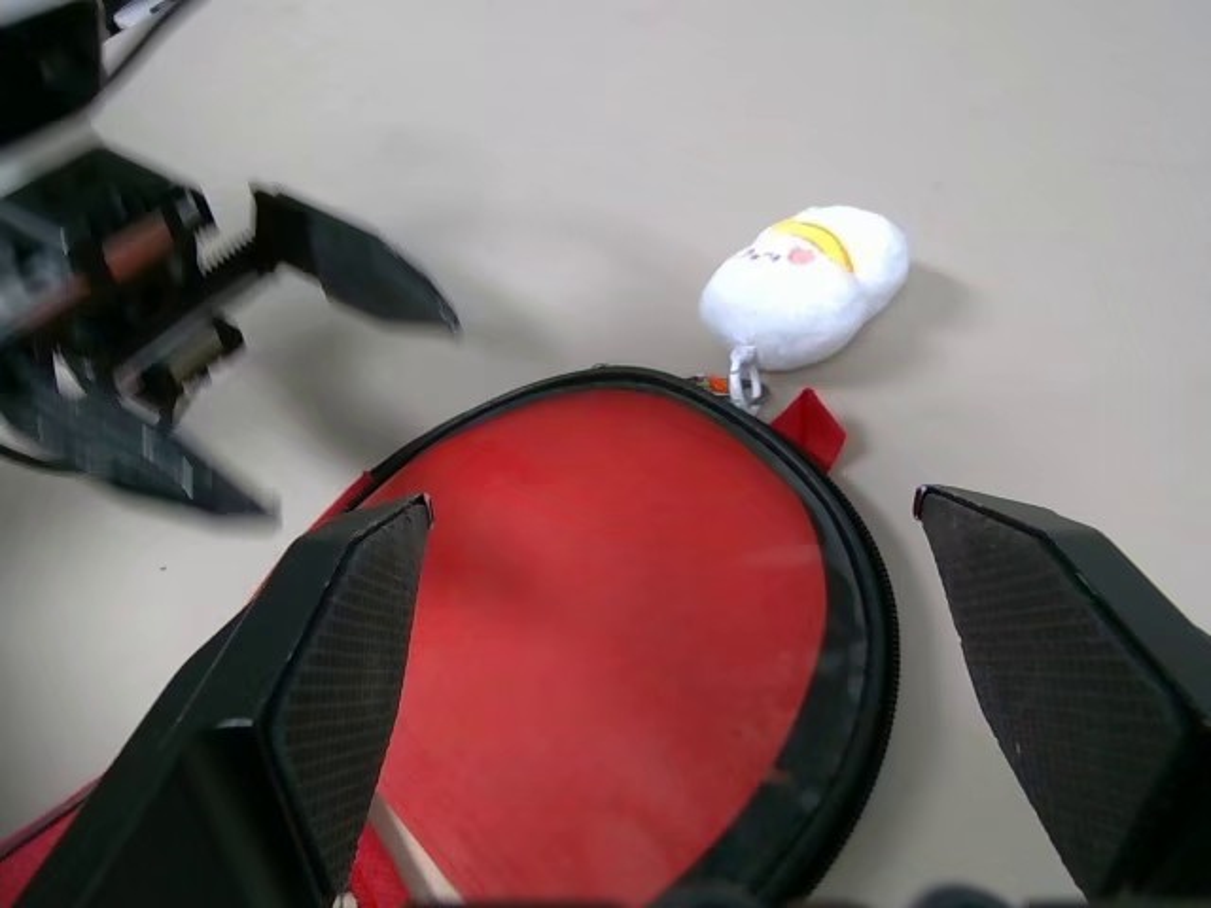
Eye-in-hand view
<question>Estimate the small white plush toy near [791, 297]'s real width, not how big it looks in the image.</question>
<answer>Approx. 4.6 centimeters</answer>
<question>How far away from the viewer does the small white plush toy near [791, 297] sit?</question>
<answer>Approx. 23.8 centimeters</answer>
